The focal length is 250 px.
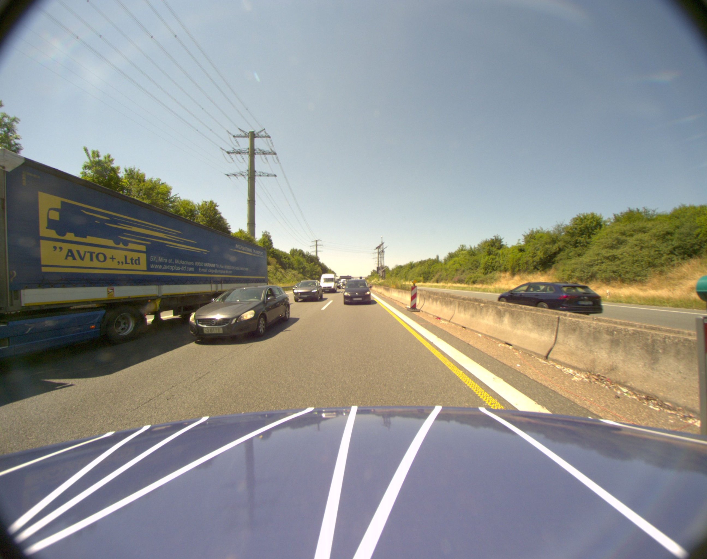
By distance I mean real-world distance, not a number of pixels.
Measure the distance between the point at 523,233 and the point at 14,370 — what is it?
54631 millimetres

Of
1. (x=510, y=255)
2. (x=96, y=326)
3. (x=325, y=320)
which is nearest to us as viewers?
(x=96, y=326)

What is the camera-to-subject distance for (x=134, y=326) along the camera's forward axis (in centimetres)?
702

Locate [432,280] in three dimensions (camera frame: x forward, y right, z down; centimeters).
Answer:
(7812, 2438, -56)

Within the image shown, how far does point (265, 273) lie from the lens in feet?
57.0

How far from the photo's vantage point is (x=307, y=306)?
52.5 feet

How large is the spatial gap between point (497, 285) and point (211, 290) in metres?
43.9

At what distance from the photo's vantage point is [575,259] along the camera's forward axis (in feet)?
95.3

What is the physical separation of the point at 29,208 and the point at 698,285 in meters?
34.5

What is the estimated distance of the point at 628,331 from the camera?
400 centimetres

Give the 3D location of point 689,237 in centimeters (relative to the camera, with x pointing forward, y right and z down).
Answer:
(2083, 2805, -372)

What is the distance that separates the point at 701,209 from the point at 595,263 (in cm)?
810

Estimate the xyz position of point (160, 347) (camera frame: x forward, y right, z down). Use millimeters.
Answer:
(6727, -5263, 1751)

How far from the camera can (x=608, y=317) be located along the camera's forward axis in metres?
7.61

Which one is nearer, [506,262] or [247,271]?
[247,271]

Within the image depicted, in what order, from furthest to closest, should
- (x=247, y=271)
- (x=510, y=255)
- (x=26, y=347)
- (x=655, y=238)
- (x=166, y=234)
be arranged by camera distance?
(x=510, y=255) → (x=655, y=238) → (x=247, y=271) → (x=166, y=234) → (x=26, y=347)

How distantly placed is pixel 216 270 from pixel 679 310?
15066 mm

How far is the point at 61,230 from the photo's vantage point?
17.2ft

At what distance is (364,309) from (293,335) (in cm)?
702

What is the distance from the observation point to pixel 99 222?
6.11 m

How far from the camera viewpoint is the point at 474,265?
5698 centimetres

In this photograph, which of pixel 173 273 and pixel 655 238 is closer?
pixel 173 273
